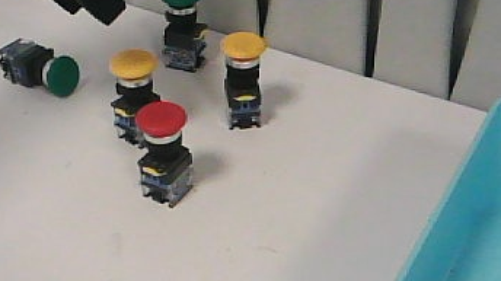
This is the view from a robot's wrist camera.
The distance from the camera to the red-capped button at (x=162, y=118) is 53.8 centimeters.
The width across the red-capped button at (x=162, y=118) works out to 3.7 centimeters.
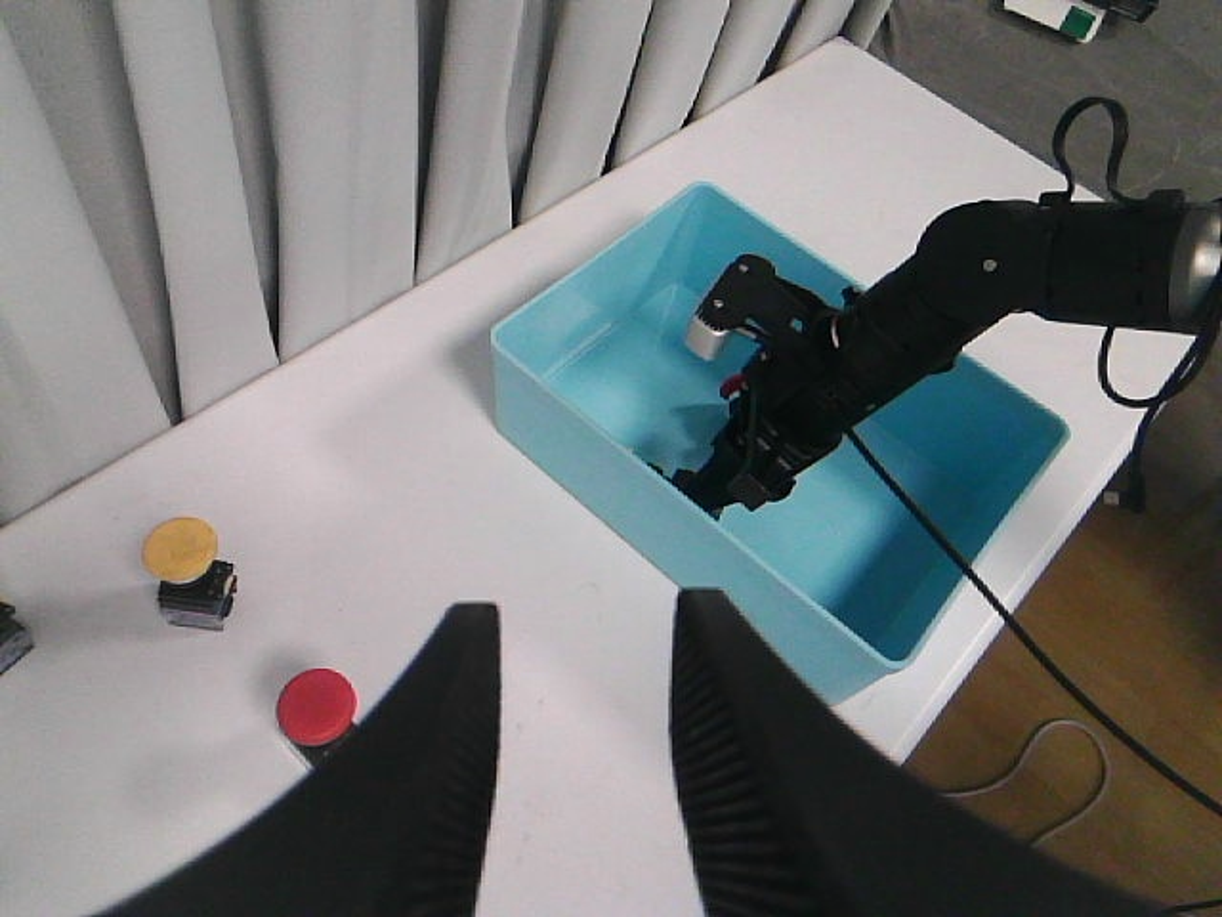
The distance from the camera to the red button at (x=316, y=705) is 47.7 centimeters.
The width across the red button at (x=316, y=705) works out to 3.8 centimeters.
